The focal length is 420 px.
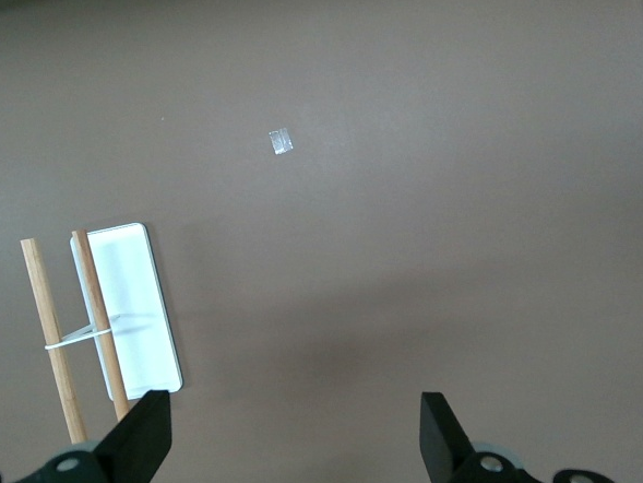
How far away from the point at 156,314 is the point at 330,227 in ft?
0.873

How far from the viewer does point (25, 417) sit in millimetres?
609

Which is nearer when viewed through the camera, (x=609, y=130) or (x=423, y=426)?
(x=423, y=426)

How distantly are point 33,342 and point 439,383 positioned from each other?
570 mm

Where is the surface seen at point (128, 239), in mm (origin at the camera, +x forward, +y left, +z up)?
(574, 262, 2)

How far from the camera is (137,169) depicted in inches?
22.26

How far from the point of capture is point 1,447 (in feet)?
2.019

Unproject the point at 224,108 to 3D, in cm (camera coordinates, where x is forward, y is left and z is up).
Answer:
(55.1, 12.7, 17.3)

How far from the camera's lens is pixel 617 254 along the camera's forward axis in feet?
1.784

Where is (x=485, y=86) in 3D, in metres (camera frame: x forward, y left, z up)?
(0.532, -0.208, 0.196)

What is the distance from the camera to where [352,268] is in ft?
1.849

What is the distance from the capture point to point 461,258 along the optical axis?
1.820 ft

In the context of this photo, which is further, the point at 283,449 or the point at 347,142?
the point at 283,449

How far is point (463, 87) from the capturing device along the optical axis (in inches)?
21.01

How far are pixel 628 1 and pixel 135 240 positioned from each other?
0.699m

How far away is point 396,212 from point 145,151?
1.124ft

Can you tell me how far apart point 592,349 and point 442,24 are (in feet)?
1.531

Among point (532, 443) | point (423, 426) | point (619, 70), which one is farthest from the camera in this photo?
point (532, 443)

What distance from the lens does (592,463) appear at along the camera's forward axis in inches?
22.54

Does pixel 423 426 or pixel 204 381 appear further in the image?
pixel 204 381

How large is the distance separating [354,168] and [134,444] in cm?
46.5

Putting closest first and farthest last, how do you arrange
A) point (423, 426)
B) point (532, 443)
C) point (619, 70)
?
point (423, 426)
point (619, 70)
point (532, 443)

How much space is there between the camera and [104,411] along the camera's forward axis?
60.2cm
